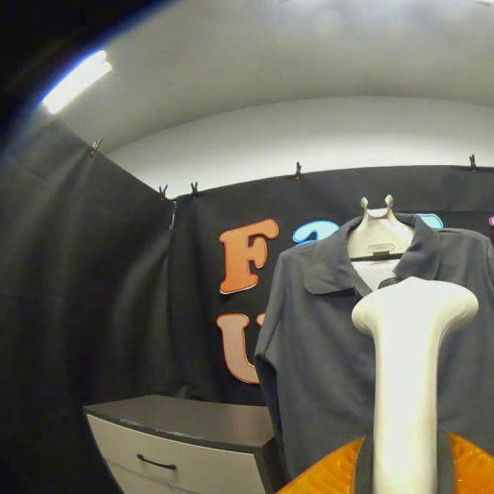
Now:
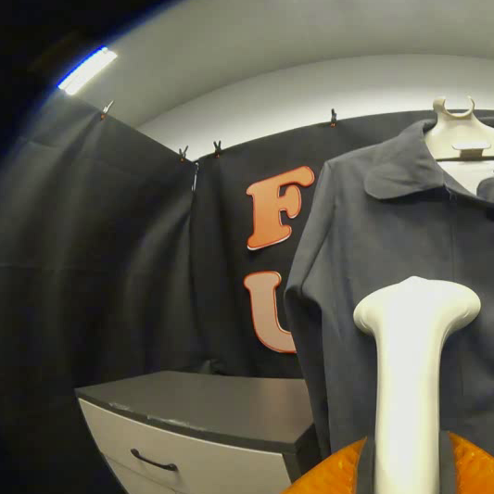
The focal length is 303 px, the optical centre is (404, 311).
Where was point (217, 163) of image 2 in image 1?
[193, 205]
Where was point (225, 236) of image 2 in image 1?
[200, 277]
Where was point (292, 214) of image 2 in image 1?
[258, 264]
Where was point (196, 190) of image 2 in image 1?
[174, 229]
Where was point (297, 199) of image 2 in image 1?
[263, 251]
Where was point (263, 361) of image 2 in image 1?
[232, 390]
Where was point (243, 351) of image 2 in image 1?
[215, 381]
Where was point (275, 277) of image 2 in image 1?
[244, 319]
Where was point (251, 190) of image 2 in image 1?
[223, 237]
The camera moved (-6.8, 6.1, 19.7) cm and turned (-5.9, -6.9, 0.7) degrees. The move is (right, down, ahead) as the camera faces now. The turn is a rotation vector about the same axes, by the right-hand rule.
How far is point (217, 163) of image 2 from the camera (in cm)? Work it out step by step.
Match in image 1: (193, 205)
Lens distortion: too large to triangulate
Depth ≈ 110.3 cm
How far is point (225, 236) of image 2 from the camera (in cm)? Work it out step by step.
Match in image 1: (200, 277)
Lens distortion: too large to triangulate
Depth ≈ 109.8 cm
